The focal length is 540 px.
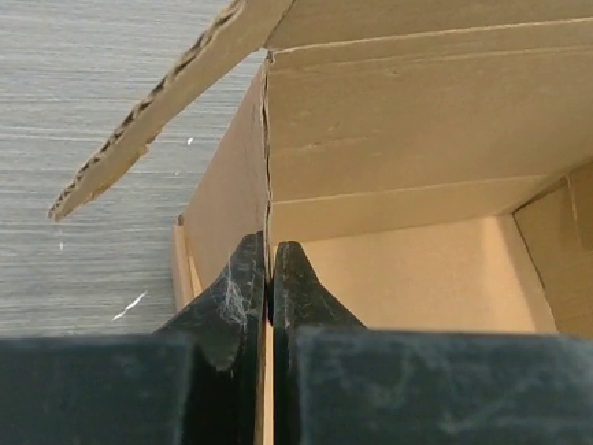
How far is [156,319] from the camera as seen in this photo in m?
0.320

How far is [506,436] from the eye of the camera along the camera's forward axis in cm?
3.2

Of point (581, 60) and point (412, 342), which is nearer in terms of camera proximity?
point (412, 342)

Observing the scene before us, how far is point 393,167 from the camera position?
241 millimetres

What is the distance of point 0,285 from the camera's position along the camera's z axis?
0.987 feet

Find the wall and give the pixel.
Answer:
(232, 184)

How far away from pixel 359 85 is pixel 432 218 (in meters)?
0.212

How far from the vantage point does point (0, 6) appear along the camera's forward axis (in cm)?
37.2

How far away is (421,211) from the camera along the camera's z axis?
0.333m

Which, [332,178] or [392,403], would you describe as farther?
[332,178]

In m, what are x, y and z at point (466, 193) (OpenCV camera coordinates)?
(0.097, -0.017, 0.310)

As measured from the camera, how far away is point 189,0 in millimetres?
426

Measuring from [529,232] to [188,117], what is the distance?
251 mm

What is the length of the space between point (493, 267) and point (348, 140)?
0.216m

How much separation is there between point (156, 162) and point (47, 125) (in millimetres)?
76

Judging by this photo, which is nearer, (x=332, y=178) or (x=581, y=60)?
(x=581, y=60)

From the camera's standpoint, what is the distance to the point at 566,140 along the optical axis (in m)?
0.252

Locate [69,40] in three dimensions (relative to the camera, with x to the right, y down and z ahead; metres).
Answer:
(-0.167, -0.134, 0.378)
